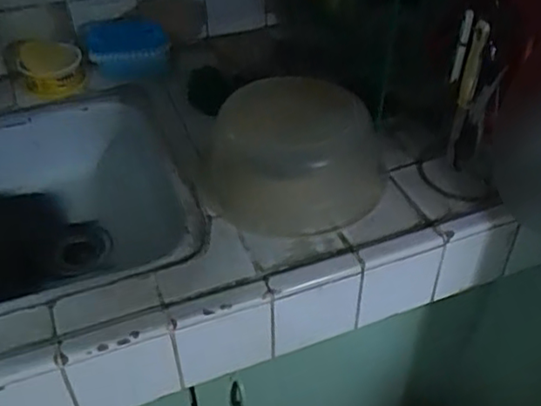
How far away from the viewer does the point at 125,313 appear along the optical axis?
0.650m

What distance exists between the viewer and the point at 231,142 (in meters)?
0.790

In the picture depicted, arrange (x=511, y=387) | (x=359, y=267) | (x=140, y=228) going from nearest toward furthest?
(x=359, y=267)
(x=140, y=228)
(x=511, y=387)

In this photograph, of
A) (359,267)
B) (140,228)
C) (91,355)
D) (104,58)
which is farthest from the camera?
(104,58)

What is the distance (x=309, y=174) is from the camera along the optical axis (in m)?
0.733

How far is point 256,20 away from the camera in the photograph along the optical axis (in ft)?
3.858

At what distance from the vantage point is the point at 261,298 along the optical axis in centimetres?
65.5

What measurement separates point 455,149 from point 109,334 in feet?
1.459

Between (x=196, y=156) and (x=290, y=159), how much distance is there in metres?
0.151

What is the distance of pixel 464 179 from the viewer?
0.792 m

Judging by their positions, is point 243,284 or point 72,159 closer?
point 243,284

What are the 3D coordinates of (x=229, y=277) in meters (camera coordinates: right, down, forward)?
(-0.045, 0.082, 0.678)

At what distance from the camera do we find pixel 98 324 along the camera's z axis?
63.8cm

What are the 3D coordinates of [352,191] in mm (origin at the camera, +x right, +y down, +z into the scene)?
(98, -14, 734)

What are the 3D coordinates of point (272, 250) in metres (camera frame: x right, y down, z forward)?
(0.002, 0.055, 0.711)

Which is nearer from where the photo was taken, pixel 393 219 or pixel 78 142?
pixel 393 219

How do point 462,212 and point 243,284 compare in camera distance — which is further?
point 462,212

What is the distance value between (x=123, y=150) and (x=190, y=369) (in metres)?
0.400

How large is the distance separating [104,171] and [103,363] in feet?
1.348

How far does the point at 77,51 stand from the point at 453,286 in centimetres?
72.9

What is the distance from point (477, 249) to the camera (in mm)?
747

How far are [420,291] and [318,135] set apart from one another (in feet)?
0.757

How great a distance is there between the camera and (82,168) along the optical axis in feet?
3.187
